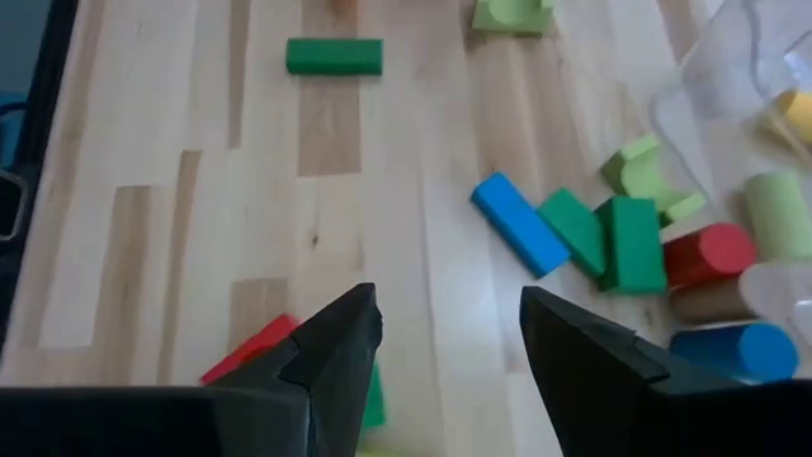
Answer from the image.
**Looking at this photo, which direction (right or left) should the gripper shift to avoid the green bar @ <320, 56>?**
right

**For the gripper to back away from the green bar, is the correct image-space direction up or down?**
down

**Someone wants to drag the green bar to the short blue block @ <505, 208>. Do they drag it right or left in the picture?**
right

